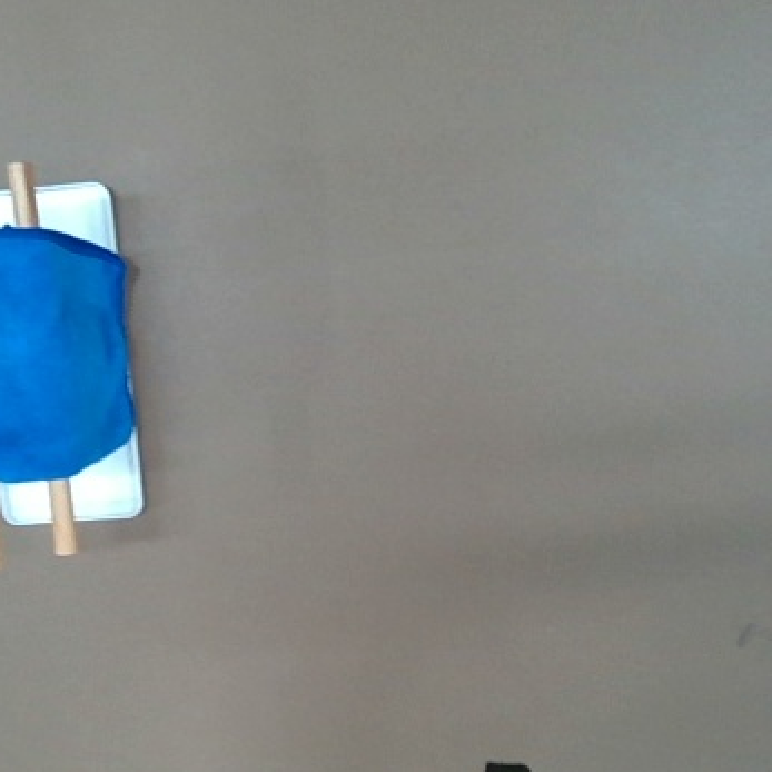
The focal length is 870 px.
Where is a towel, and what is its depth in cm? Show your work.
Pixel: (25, 301)
Edges: (23, 230), (35, 478)
Apparent size = sqrt((35 - 23)^2 + (478 - 230)^2) = 248 px
Actual size: about 14.8 cm
Depth = focal length * actual size / apparent size = 870 * 14.8 / 248 = 51.9 cm
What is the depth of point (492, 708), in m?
0.671
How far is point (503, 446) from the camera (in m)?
0.634
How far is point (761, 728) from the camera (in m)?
0.666
